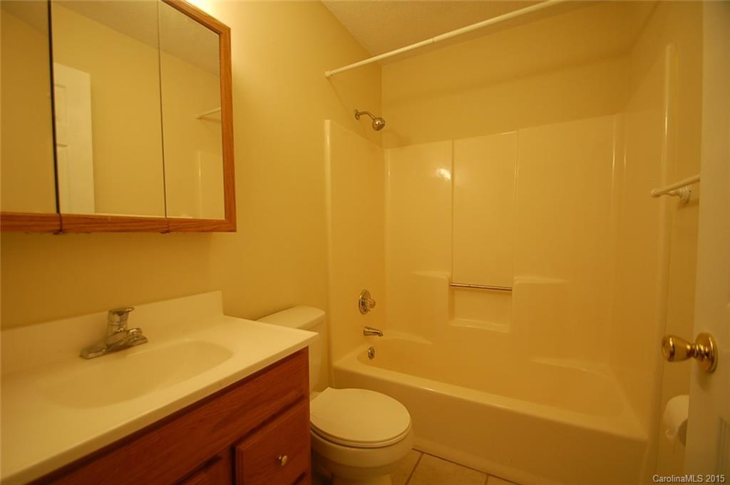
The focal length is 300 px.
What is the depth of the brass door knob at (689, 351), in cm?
53.0
